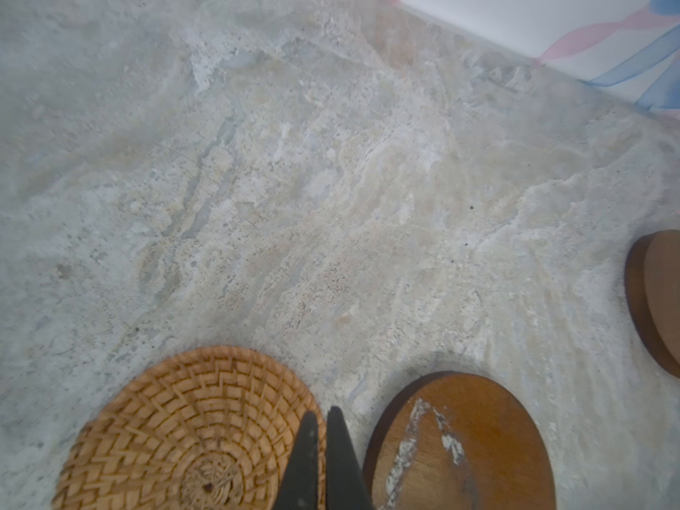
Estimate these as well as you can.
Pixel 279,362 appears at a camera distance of 13.3 centimeters.
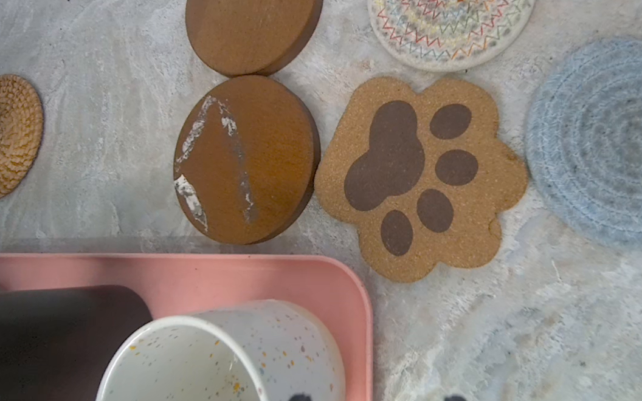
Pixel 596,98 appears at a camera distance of 20.0 centimeters.
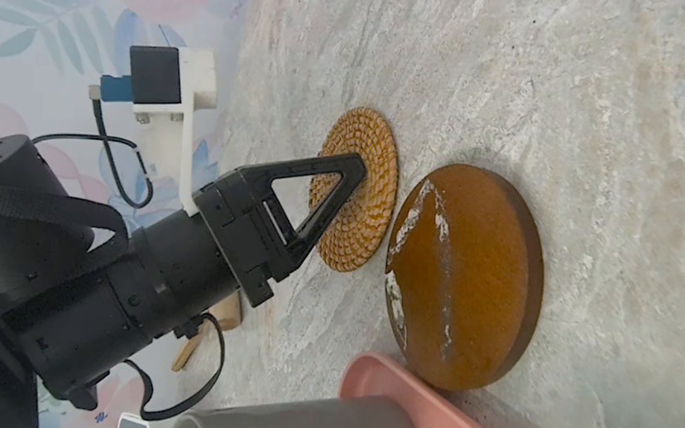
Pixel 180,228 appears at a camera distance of 33.3 centimeters.
